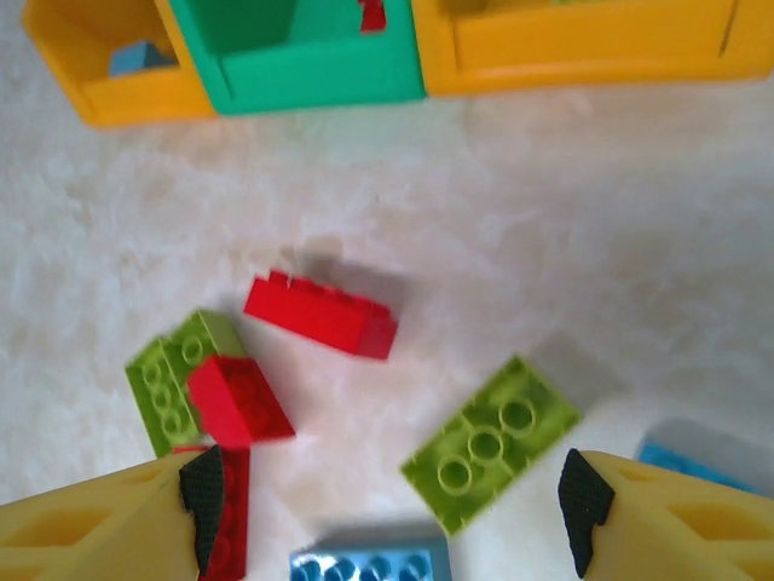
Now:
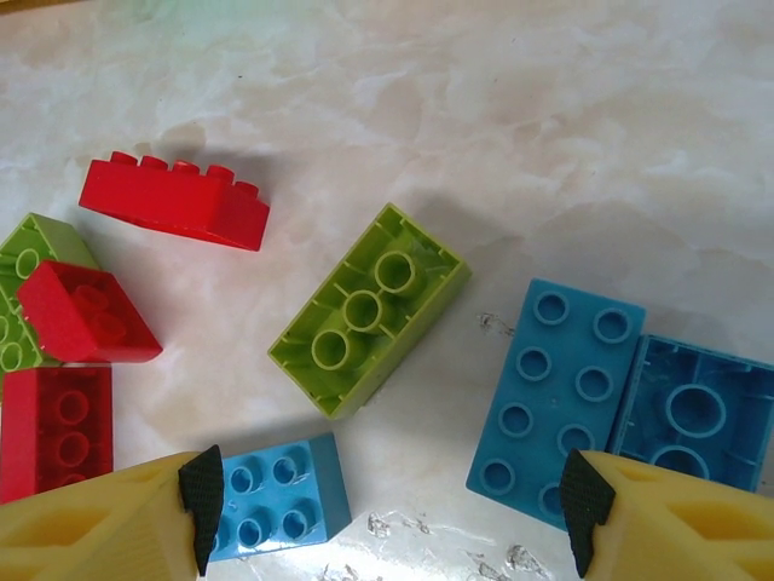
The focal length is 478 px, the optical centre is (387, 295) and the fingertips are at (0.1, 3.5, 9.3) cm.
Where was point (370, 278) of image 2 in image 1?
[494, 415]
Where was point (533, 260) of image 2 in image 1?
[643, 411]
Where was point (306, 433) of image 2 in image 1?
[421, 534]
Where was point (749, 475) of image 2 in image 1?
out of view
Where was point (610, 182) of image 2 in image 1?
[725, 348]
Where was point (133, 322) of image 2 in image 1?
[273, 408]
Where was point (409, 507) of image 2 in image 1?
out of view
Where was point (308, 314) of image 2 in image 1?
[437, 441]
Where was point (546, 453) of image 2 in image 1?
out of view
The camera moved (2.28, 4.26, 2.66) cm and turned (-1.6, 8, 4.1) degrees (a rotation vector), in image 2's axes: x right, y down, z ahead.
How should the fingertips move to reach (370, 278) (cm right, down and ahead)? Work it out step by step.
Same point in image 1: (494, 415)
Lens distortion: small
With the camera's turn undone = (494, 415) rotated by (1.6, -8, -4.1) degrees = (433, 393)
Parallax in y = 393 - 278 = 115 px
Pixels from centre = 393 - 295 = 98 px
Depth = (focal length * move down - pixels from centre * move ahead) / parallax = (478 * 4.26 - 98 * 2.66) / 115 = (2036.28 - 260.68) / 115 = 1775.6 / 115 = 15.4 cm
Right of the camera = (x - centre x) * depth / focal length = (370 - 387) * 15.4 / 478 = -0.5 cm
Down from the camera = (y - centre y) * depth / focal length = (278 - 295) * 15.4 / 478 = -0.5 cm
From the fingertips = (right, down, depth) - fingertips = (-0.5, -0.5, 15.4) - (0.1, 3.5, 9.3) = (-0.6, -4.0, 6.1) cm
Would the fingertips close on that exact spot? no
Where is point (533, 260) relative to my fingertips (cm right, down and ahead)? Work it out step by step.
Same point in image 1: (643, 411)
Lens distortion: small
With the camera's turn undone = (643, 411) rotated by (1.6, -8, -4.1) degrees = (568, 375)
Parallax in y = 375 - 260 = 115 px
Pixels from centre = 375 - 295 = 80 px
Depth = (focal length * move down - pixels from centre * move ahead) / parallax = (478 * 4.26 - 80 * 2.66) / 115 = (2036.28 - 212.8) / 115 = 1823.48 / 115 = 15.9 cm
Right of the camera = (x - centre x) * depth / focal length = (533 - 387) * 15.9 / 478 = 4.9 cm
Down from the camera = (y - centre y) * depth / focal length = (260 - 295) * 15.9 / 478 = -1.2 cm
From the fingertips = (right, down, depth) - fingertips = (4.9, -1.2, 15.9) - (0.1, 3.5, 9.3) = (4.8, -4.7, 6.6) cm
Would the fingertips close on that exact spot? no
